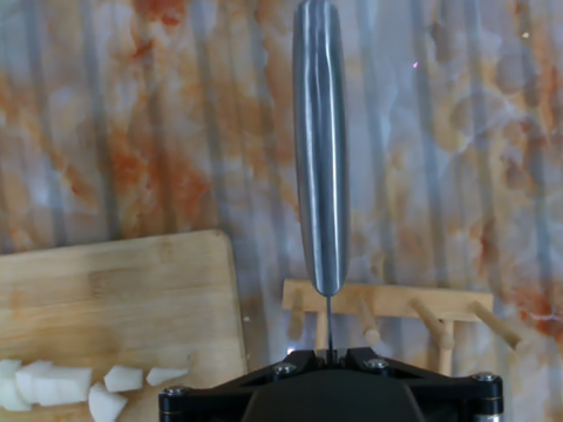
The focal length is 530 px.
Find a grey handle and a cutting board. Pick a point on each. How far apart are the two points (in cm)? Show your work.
Grey handle: at (319, 141), depth ≈ 16.4 cm
Cutting board: at (128, 303), depth ≈ 38.5 cm
Offset across the image ≈ 16.8 cm
Depth offset = 38.5 − 16.4 = 22.1 cm
Total distance = √(offset across the image² + depth offset²) = √(16.8² + 22.1²) = 27.8 cm
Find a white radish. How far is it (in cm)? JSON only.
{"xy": [123, 380], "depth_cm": 37.5}
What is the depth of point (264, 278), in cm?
40.5
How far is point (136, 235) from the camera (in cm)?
39.9
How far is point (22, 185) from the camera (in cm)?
39.3
